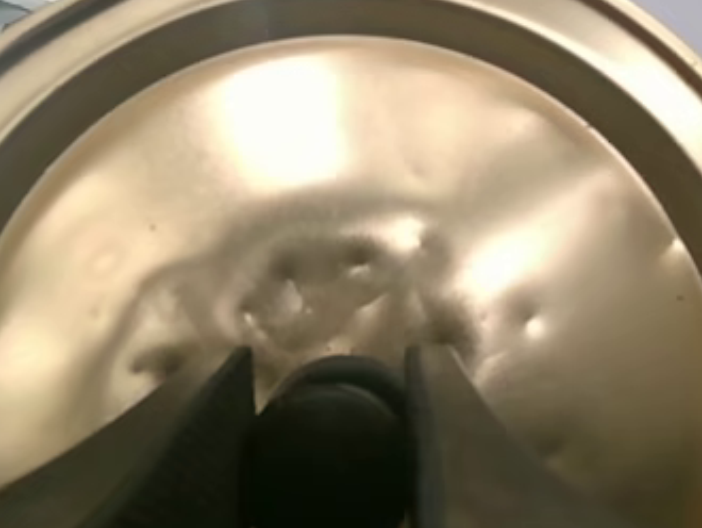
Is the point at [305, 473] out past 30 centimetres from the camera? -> no
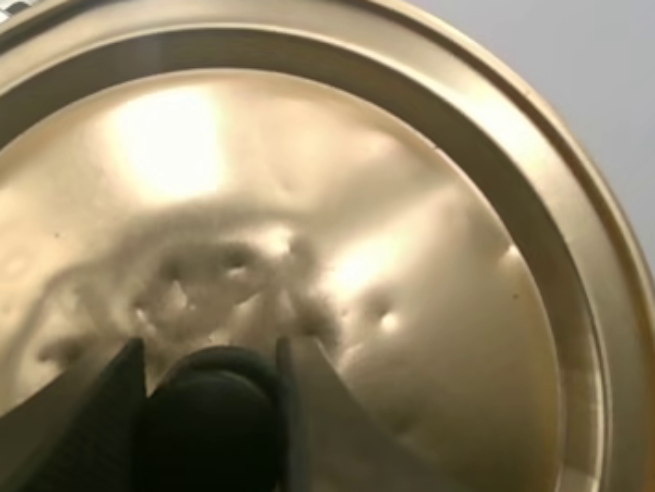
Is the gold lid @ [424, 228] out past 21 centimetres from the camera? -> no
